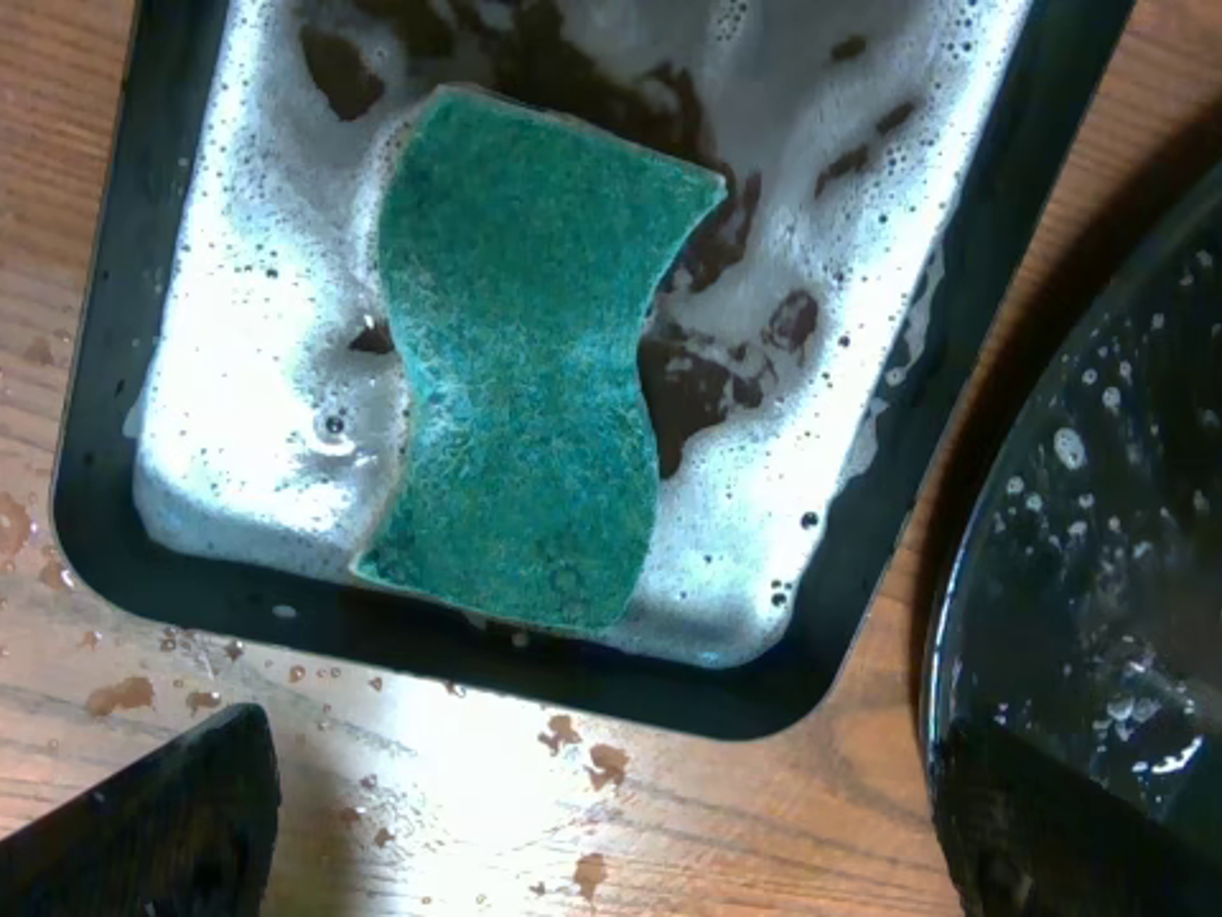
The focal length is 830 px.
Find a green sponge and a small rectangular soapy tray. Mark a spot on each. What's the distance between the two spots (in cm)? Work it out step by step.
Green sponge: at (540, 215), depth: about 18.0 cm
Small rectangular soapy tray: at (739, 701), depth: about 22.5 cm
Difference across the image: about 12.9 cm
Depth difference = 22.5 - 18.0 = 4.5 cm
Straight-line distance = sqrt(difference across the image^2 + depth difference^2) = sqrt(12.9^2 + 4.5^2) = 13.7 cm
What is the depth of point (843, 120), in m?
0.203
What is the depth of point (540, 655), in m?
0.218
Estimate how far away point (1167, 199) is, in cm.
22.9
